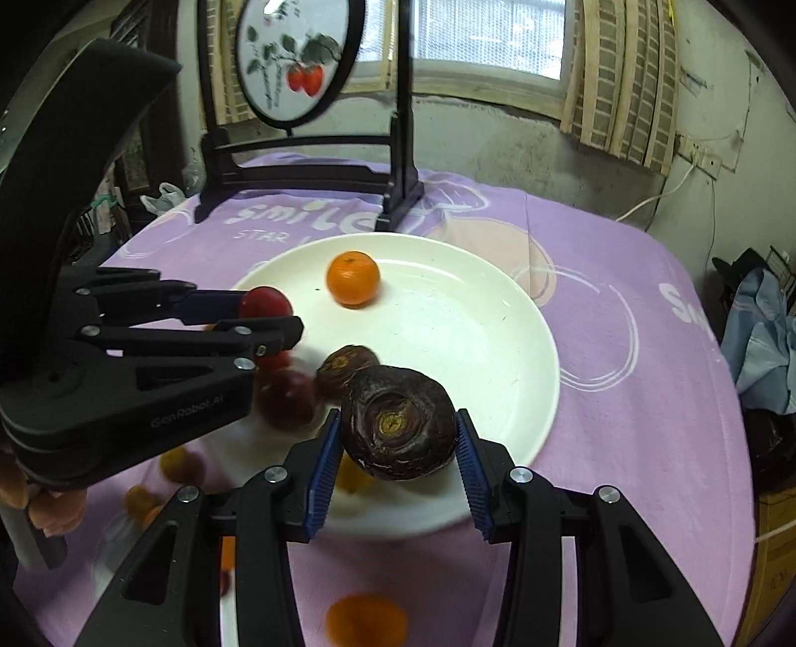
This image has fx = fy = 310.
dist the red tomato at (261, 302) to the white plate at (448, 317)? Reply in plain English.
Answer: About 15.2 cm.
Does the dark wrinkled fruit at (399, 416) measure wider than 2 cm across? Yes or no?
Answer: Yes
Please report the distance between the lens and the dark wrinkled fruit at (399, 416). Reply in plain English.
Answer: That's 10.8 cm.
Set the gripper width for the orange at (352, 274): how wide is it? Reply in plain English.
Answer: 4.4 cm wide.
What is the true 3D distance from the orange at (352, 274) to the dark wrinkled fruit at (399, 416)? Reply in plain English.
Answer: I'd say 15.5 cm.
